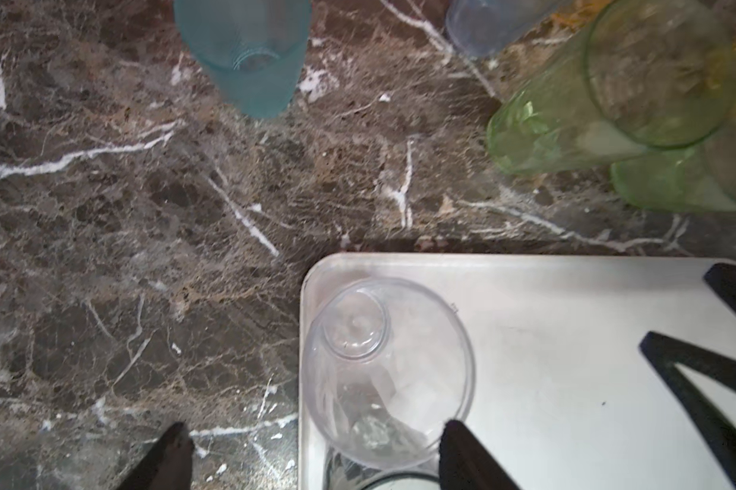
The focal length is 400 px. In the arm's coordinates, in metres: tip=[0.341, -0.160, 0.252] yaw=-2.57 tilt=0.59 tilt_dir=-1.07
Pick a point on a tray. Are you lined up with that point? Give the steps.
Tray: at (579, 420)
Where the gripper would land: (299, 319)
Offset right in the image ≈ 0.229 m
Offset up in the image ≈ -0.078 m
Image right, in the arm's axes = (cos(yaw), sin(yaw)) = (cos(-2.57), sin(-2.57)) = (-0.841, -0.541)
Image up, in the arm's axes = (-sin(yaw), cos(yaw)) = (0.541, -0.841)
Move = offset right × image right + offset up × image up = 0.229 × (-0.841, -0.541) + (-0.078) × (0.541, -0.841) = (-0.235, -0.058) m
Goal = tip + move = (0.341, -0.160) + (-0.235, -0.058) = (0.106, -0.218) m
Distance to move = √((-0.235)² + (-0.058)²) = 0.242 m
Lined up (within 0.02 m)? 0.242 ≥ 0.02, so no
